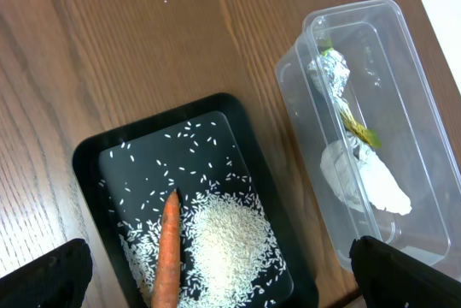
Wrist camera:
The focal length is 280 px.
Q: Which way should you move, and how far in each direction, so you point directly at the carrot, in metres? Answer in JSON. Use signs: + is right and up.
A: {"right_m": -0.053, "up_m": -0.167}
Q: How far would my fingertips travel in a straight line to get to the black tray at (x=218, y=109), in metres? Answer in JSON.
A: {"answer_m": 0.256}
Q: How far should the end effector advance along its axis to be level with the carrot, in metres? Answer in JSON.
A: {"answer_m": 0.130}
Q: How far should the end effector advance along its axis to be level with the white tissue, in metres? Answer in JSON.
A: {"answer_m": 0.215}
Q: Check: the white tissue lies to the left of the end effector? Answer in JSON.
A: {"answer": false}
